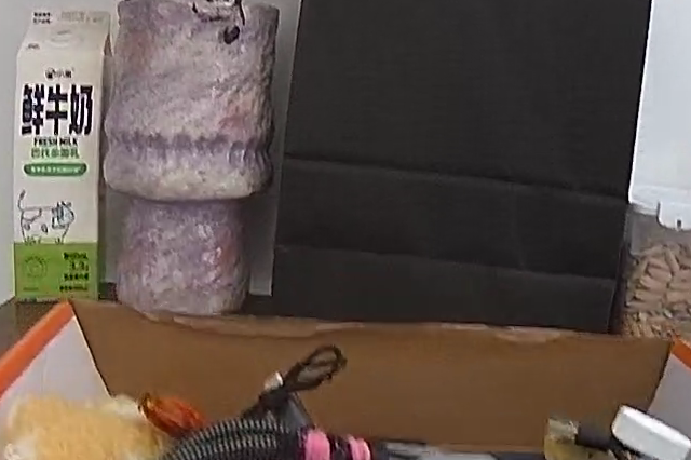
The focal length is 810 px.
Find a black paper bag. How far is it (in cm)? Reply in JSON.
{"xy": [466, 80], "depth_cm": 56.7}
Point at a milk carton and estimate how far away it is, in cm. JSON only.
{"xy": [58, 70], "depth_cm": 55.9}
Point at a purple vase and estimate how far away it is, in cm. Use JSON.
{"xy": [190, 65], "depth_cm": 53.8}
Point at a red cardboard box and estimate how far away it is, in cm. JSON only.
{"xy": [455, 387], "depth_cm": 43.0}
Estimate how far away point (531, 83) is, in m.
0.57
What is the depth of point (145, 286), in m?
0.60
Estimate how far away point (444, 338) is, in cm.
42.0
